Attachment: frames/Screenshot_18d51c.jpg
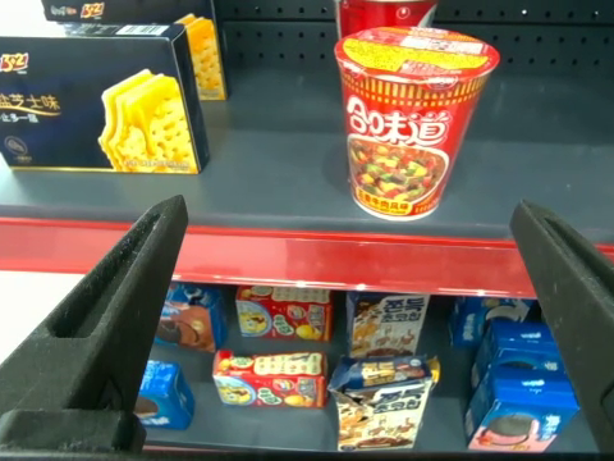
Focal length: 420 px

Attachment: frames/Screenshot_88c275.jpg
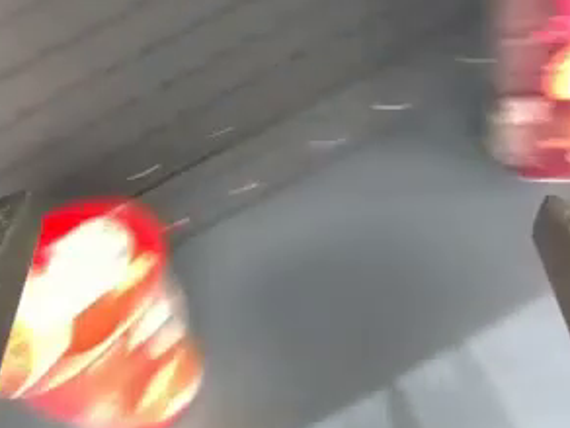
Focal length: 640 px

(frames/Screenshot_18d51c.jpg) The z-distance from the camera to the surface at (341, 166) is 337 millimeters.
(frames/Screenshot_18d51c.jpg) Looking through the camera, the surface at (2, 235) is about 301 millimeters away.
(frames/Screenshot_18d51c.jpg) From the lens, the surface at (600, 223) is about 282 millimeters away.
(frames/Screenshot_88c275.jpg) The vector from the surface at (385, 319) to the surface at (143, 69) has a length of 194 millimeters.
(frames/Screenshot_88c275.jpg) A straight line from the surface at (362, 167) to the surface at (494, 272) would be 116 millimeters long.
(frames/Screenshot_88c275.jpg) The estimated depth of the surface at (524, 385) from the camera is 319 millimeters.
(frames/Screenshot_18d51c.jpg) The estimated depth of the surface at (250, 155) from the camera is 350 millimeters.
